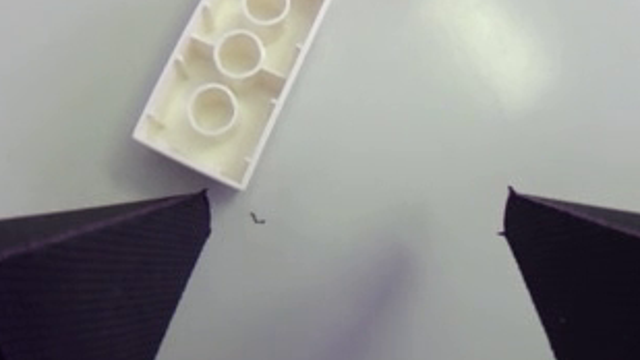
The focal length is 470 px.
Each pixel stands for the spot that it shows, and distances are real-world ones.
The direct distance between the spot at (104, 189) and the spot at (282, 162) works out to 55 mm.
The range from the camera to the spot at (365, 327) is 140 mm.
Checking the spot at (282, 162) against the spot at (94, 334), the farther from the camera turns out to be the spot at (282, 162).
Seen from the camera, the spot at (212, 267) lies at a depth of 136 mm.
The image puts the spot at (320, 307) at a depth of 139 mm.
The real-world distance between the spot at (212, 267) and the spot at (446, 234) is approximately 72 mm.
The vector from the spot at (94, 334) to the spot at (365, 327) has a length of 89 mm.
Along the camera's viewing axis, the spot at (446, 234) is 145 mm out.
